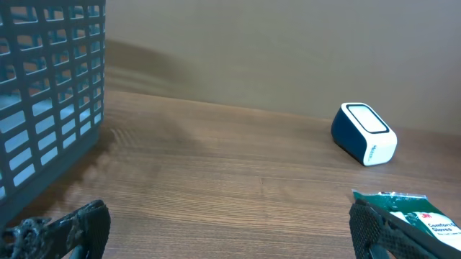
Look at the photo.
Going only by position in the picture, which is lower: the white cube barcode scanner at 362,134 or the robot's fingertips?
the robot's fingertips
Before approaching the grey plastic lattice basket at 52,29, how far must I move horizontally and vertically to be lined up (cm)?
18.5 to the left, 6.1 up
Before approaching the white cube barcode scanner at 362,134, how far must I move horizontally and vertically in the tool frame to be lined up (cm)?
25.4 to the right, 13.3 down
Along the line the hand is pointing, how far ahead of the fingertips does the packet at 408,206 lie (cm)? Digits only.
20.4
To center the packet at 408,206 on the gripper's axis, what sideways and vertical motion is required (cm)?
28.0 to the right, 19.6 down
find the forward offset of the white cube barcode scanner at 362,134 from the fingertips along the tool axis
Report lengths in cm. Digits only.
33.0
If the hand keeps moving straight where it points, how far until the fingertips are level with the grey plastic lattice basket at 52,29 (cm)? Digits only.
19.0
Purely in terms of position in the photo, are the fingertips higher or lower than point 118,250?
higher
